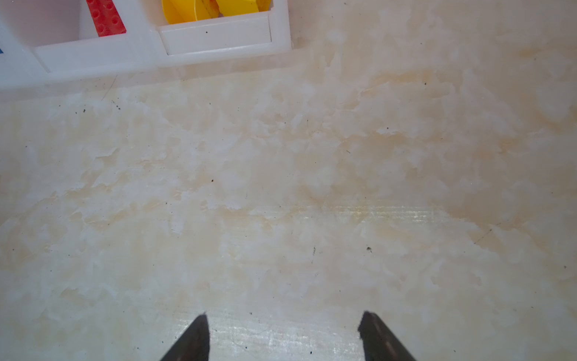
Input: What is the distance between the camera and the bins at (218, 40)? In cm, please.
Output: Around 20.2 centimetres.
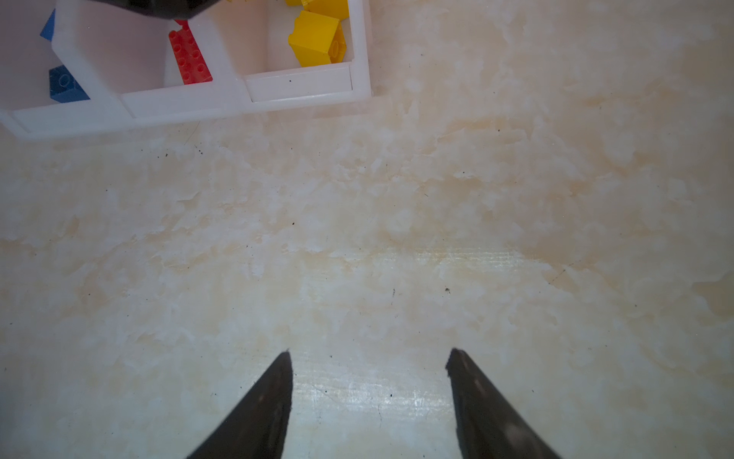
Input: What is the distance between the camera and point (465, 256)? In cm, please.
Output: Around 22.0 centimetres.
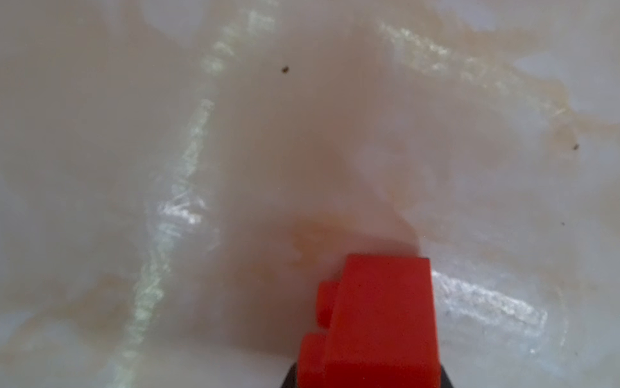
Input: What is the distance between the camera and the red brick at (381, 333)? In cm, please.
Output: Around 8.0 centimetres.
